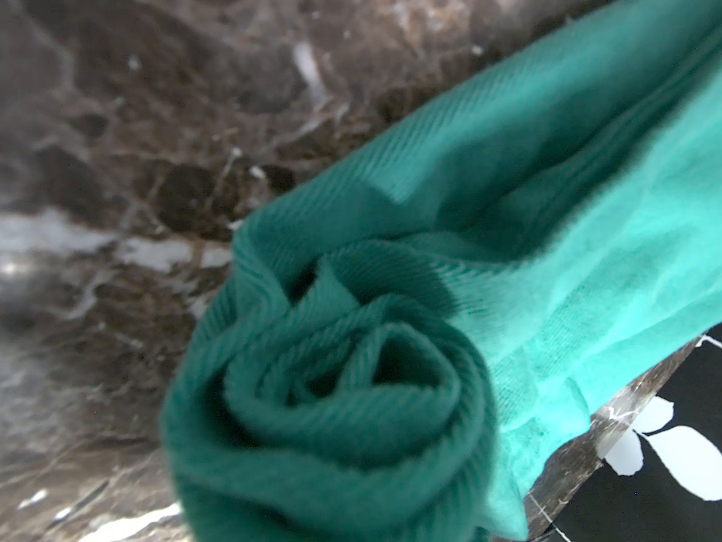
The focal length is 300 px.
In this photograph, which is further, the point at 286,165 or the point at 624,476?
the point at 624,476

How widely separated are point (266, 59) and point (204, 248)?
0.119ft

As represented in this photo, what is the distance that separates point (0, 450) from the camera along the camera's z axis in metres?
0.059

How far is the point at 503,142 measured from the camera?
7.5 cm

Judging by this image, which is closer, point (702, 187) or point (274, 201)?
point (274, 201)

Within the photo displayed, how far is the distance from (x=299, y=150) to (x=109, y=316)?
0.163ft

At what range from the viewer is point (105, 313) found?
0.058 metres

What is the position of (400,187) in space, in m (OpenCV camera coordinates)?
(0.009, -0.018, 0.068)

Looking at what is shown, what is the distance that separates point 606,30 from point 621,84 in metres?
0.013

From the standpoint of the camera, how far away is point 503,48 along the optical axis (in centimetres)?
7.6

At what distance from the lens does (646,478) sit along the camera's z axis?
497 millimetres

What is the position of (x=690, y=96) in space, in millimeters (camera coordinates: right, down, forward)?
(82, -41, 78)

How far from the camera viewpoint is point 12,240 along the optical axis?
0.153ft

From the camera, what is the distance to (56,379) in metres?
0.059

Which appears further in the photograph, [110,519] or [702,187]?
[702,187]

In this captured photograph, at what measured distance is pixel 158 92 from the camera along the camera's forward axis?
48 mm

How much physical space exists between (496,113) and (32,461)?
0.414 feet

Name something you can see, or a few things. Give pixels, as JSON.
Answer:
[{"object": "roll", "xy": [342, 399]}]
